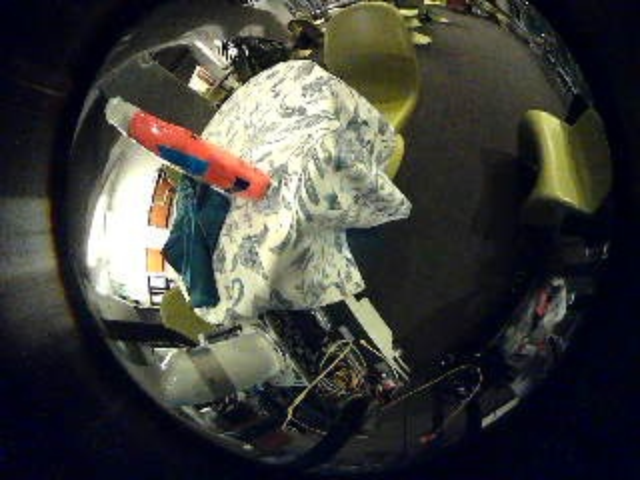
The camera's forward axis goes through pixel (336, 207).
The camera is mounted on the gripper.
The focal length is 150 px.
The actual distance between point x=413, y=327 and point x=257, y=311 is close to 96.8 centimetres.
Along the optical axis, point x=465, y=153 lies beyond point x=257, y=311 by 63.8 centimetres.
Point x=369, y=319 is more remote from the camera than point x=301, y=187 by 40.2 centimetres.
